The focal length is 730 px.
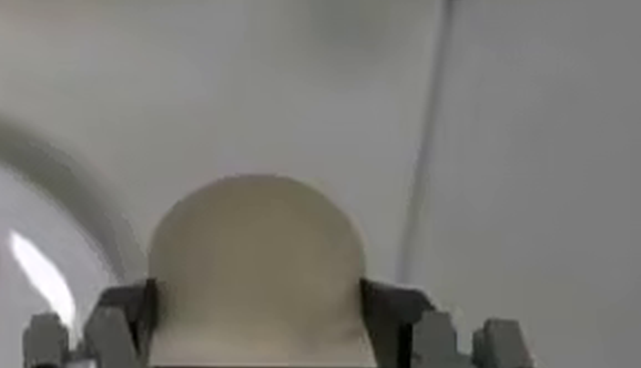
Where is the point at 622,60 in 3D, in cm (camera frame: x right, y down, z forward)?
(25.6, -10.7, 65.5)

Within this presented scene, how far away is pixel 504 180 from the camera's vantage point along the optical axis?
627mm

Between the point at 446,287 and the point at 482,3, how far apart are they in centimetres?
23.4

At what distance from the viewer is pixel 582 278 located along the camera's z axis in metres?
0.661

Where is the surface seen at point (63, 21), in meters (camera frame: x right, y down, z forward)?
(-0.175, -0.111, 0.470)

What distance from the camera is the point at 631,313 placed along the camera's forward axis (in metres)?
0.677

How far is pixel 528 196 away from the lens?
2.096 feet

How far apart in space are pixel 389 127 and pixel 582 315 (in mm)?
241

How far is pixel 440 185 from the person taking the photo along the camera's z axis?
0.601 metres

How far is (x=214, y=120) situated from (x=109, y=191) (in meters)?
0.091

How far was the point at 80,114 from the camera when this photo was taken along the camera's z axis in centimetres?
47.5

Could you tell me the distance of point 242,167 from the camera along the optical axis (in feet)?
1.739

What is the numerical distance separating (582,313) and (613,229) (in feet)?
0.261

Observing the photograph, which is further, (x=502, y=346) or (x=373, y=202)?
(x=373, y=202)

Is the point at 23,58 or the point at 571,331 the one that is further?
the point at 571,331

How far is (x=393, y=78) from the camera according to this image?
0.586 metres

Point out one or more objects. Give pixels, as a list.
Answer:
- baozi (256, 262)

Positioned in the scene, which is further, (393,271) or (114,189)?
(393,271)
